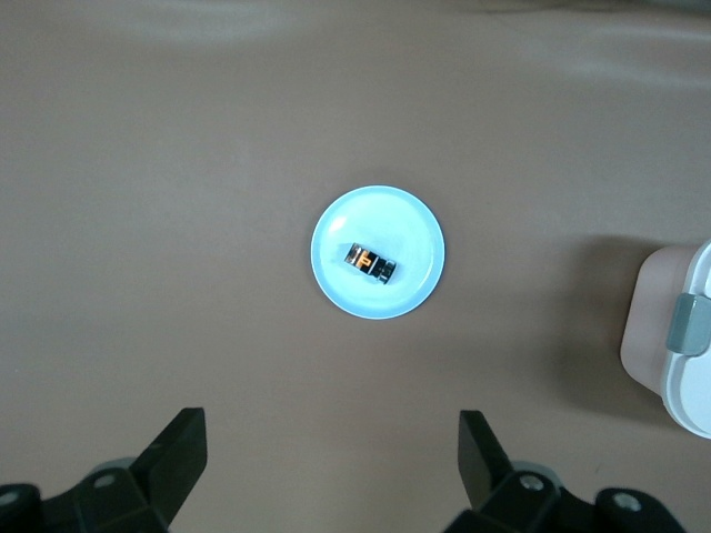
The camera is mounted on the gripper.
Teleop here, how wide is the blue plate so I can set the jaws (cm)? Just the number. -> 18.6
How far away from the viewer does the blue plate sit (cm)? Just the number. -> 61.0
